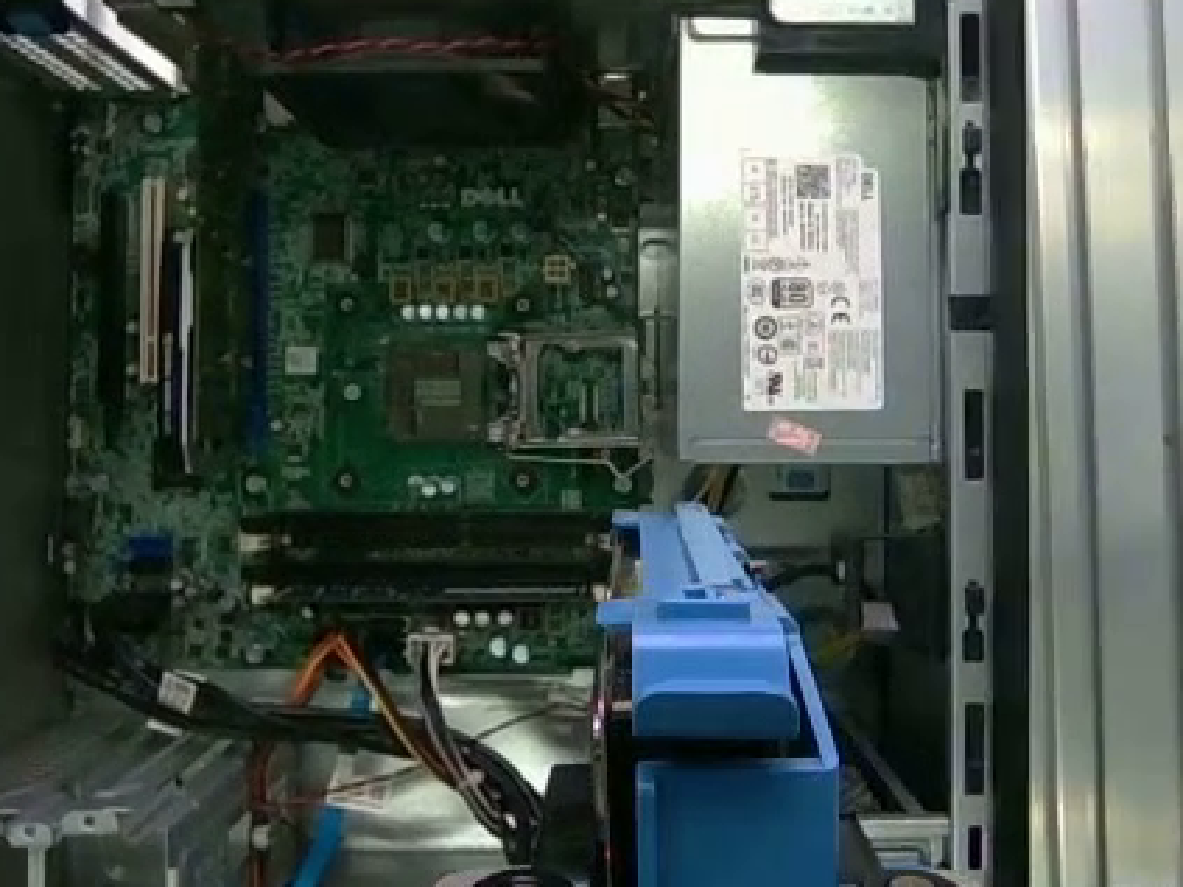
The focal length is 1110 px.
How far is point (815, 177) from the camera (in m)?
0.337
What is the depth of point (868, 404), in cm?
33.4
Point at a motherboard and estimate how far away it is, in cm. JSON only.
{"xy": [362, 379], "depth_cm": 47.3}
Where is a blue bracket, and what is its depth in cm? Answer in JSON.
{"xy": [734, 824], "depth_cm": 11.7}
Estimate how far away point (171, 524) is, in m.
0.469
